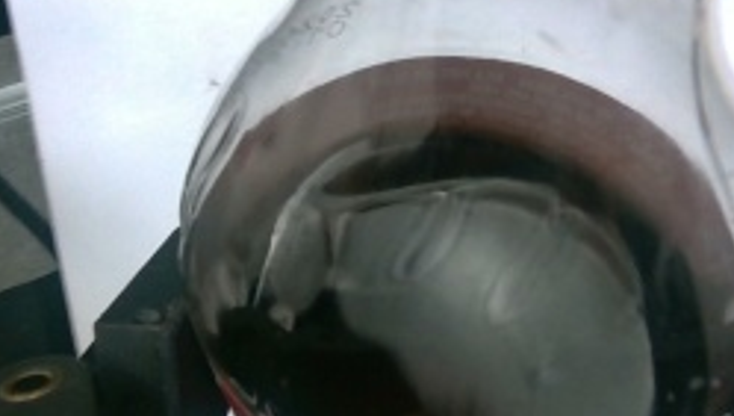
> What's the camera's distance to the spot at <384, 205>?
6.4 centimeters.
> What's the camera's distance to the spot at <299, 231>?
6.6 centimeters.
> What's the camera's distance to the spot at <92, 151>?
29.0 centimeters.
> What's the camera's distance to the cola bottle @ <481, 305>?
6.0 centimeters.
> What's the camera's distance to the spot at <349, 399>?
6.3 centimeters.
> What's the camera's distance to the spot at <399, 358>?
6.1 centimeters.
